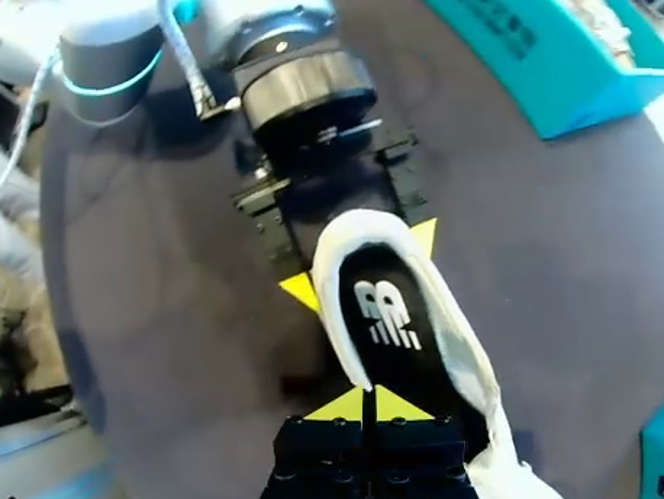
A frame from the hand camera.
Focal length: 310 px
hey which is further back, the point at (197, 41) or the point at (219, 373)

The point at (197, 41).

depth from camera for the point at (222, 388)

24.5 centimeters.

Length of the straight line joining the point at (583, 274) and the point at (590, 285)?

1.6 centimeters.

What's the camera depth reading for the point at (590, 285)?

23.4 centimeters.

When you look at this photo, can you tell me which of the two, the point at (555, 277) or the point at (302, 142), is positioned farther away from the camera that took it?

The point at (555, 277).

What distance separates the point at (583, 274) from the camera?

23.7 centimeters.

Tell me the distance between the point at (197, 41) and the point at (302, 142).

34.5 centimeters.

